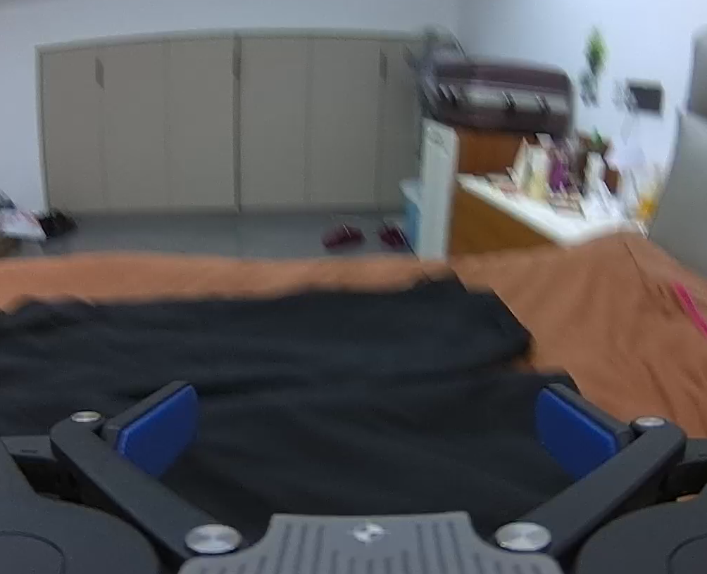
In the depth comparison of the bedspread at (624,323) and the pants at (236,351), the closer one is the pants.
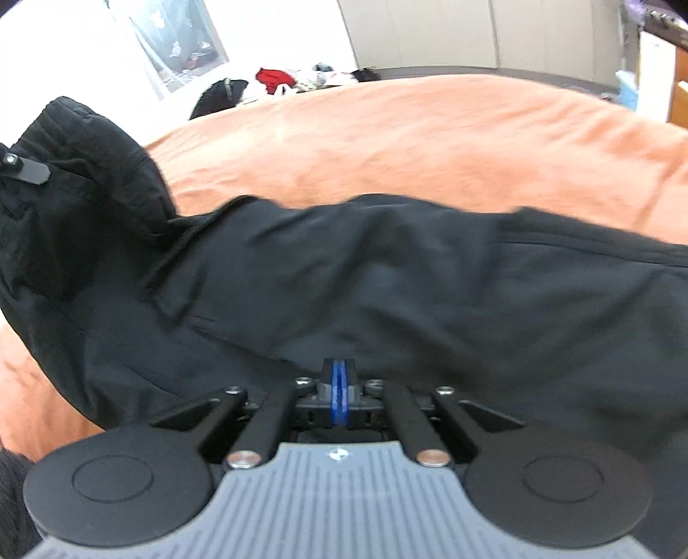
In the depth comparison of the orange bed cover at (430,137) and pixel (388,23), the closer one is the orange bed cover at (430,137).
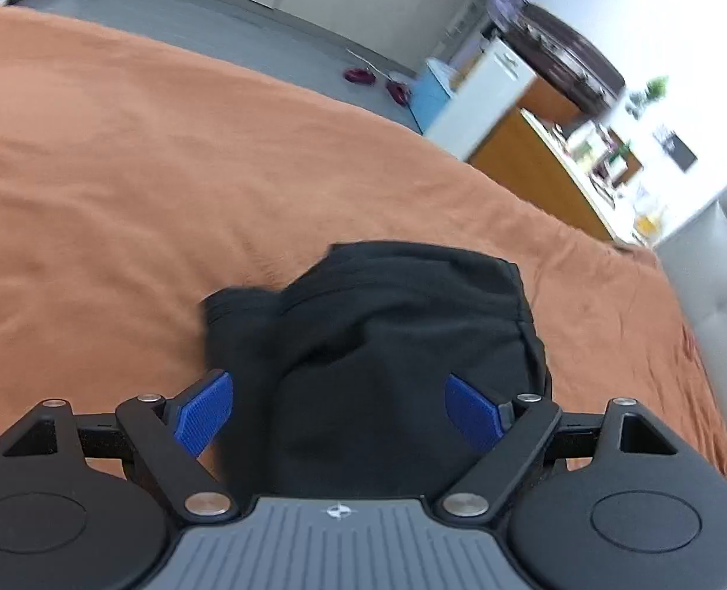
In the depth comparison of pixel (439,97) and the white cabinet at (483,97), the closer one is the white cabinet at (483,97).
